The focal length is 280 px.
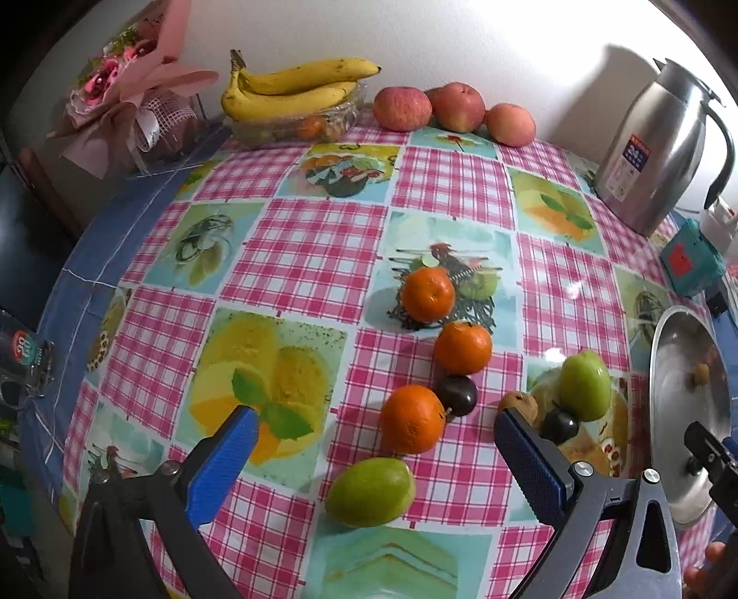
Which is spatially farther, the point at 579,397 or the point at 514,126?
the point at 514,126

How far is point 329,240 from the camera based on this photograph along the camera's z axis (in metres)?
0.233

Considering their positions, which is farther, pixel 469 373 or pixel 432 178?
pixel 432 178

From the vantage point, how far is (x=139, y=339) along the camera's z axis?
19.8 cm

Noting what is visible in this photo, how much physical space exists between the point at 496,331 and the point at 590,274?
0.133 m

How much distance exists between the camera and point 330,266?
221 mm

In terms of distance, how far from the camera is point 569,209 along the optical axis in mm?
249

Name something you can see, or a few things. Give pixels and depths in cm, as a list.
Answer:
- checked table (323,239): 23.3 cm

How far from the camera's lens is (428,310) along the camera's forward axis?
17.8cm

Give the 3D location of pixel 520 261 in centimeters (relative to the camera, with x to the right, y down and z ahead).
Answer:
(12.8, -5.6, 22.0)

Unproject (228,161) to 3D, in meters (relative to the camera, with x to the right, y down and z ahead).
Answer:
(-0.199, -0.222, 0.303)

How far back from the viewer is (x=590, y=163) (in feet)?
1.015

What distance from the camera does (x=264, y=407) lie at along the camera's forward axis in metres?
0.175

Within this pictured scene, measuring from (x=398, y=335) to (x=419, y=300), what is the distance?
0.102 ft

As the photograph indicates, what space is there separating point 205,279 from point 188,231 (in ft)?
0.286

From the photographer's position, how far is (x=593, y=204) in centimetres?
26.1

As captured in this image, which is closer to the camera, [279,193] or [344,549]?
[344,549]

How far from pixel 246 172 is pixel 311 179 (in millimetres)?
95
